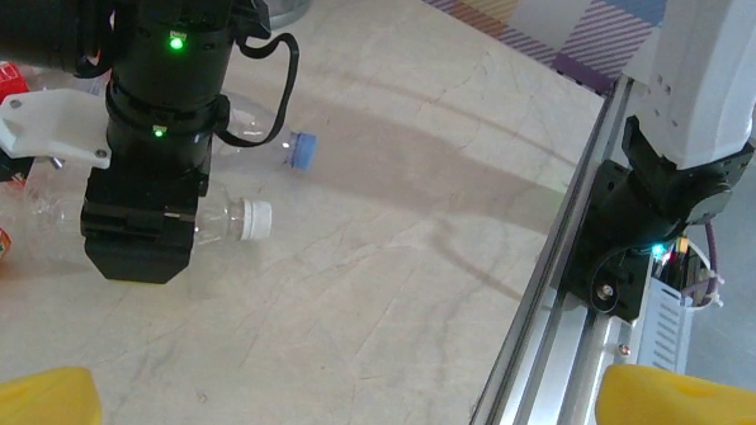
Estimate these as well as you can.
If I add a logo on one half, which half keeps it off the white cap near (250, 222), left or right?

Right.

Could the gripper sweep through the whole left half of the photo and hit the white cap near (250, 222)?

Yes.

